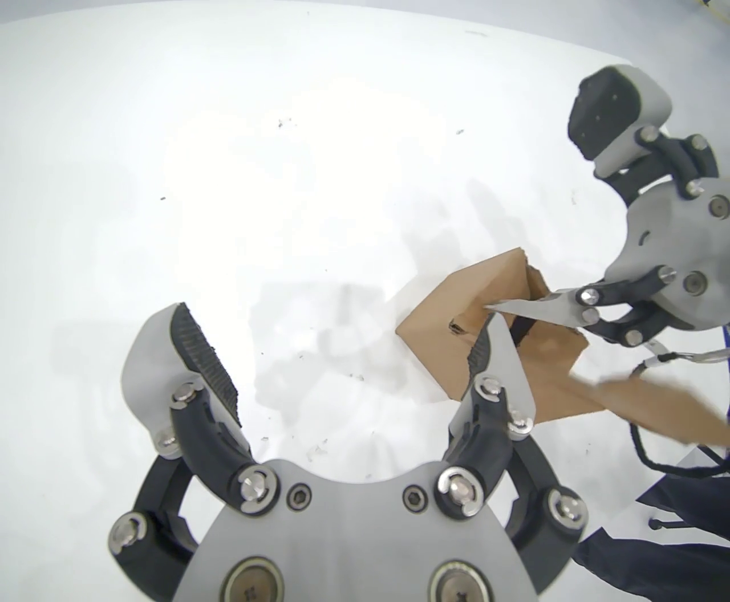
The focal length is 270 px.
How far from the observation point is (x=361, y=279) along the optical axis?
228 millimetres

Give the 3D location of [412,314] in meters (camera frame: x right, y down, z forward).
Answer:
(0.049, 0.006, 0.233)

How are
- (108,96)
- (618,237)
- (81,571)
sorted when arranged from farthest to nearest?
(618,237)
(108,96)
(81,571)

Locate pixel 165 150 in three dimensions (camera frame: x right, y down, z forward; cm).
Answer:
(-14.3, -11.8, 19.7)

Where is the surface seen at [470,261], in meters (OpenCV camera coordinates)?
(0.110, -0.043, 0.259)

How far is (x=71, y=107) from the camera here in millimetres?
181

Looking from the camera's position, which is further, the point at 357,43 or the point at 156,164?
the point at 357,43

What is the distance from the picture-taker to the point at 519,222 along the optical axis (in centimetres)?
28.0

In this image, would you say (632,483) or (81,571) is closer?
(81,571)

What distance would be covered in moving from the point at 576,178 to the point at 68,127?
494mm

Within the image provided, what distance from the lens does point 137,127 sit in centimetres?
19.3

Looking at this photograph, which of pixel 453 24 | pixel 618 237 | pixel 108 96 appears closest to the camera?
pixel 108 96

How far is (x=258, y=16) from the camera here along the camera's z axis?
0.739ft

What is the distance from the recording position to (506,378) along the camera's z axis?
8.9cm

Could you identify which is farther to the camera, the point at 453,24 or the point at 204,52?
the point at 453,24

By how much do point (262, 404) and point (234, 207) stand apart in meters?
0.15

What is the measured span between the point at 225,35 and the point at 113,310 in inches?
9.61

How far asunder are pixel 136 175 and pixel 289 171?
0.365 feet

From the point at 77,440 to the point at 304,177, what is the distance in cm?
24.9

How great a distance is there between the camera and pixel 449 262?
25.3 centimetres

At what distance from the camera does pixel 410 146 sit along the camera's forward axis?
0.832 feet

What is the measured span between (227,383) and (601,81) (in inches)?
9.06

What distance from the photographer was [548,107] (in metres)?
0.31
